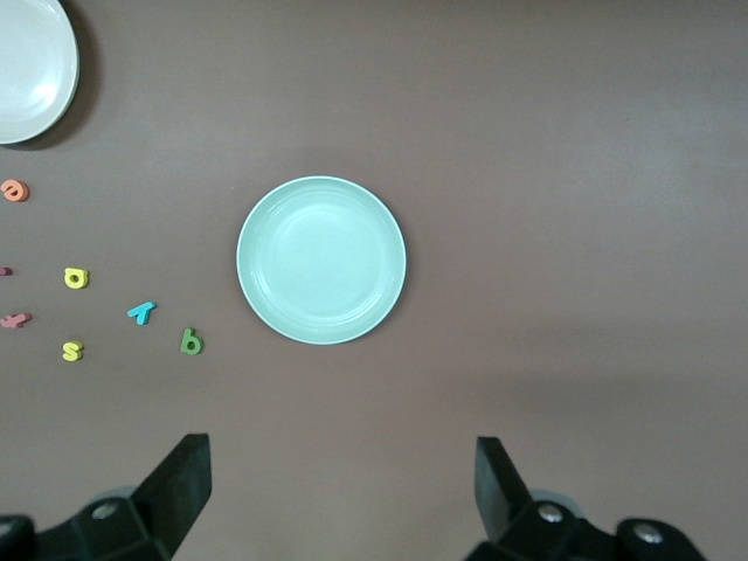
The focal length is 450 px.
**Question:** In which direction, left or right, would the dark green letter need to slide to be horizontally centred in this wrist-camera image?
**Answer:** right

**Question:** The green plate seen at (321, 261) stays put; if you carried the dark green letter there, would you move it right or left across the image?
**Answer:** right

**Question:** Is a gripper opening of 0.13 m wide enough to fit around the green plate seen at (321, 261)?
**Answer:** no

